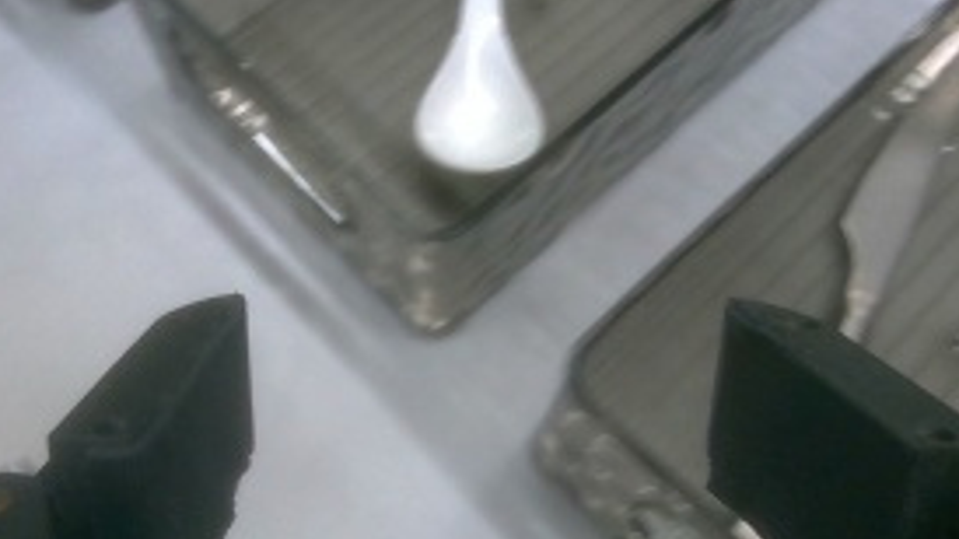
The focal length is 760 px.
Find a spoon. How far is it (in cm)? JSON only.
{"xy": [477, 124], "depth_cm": 25.9}
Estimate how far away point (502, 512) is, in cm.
22.9
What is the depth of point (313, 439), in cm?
23.8
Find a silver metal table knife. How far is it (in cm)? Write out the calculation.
Location: (880, 218)
Opposite edges: (877, 161), (928, 182)
Apparent size = sqrt((928 - 877)^2 + (182 - 161)^2) = 55 px
Physical size ≈ 1.9 cm
Distance = focal length * physical size / apparent size = 760 * 1.9 / 55 = 26.3 cm
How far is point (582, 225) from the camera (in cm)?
26.5
